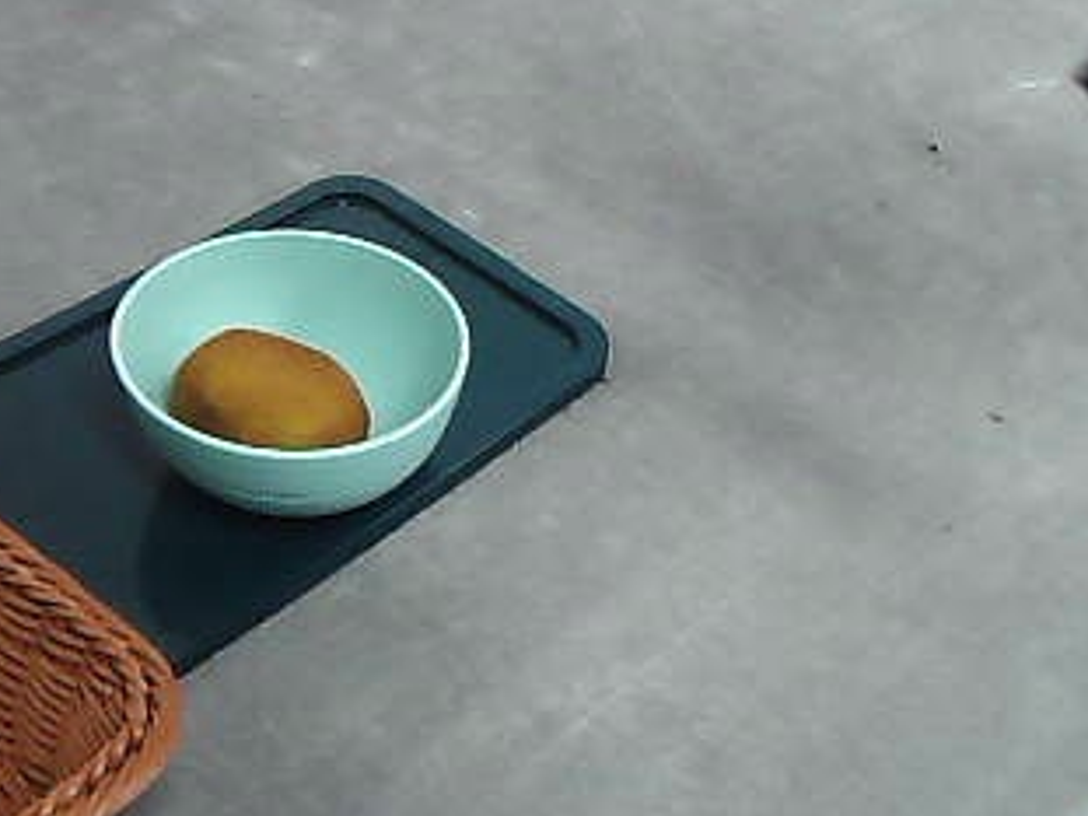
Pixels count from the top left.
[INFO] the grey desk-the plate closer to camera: The grey desk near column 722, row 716
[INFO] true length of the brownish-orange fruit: 0.066 metres
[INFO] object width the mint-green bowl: 0.118 metres
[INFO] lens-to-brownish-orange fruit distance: 0.543 metres
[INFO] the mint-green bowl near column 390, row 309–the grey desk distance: 0.200 metres
